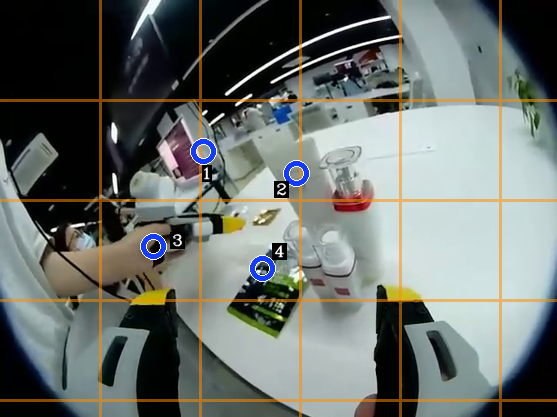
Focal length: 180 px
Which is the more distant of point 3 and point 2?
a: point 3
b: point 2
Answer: a
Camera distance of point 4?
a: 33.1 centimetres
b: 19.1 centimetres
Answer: a
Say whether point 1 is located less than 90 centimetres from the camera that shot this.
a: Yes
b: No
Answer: a
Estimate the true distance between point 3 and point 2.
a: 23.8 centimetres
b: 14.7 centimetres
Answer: a
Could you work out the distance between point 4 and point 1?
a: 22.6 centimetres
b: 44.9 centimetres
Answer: b
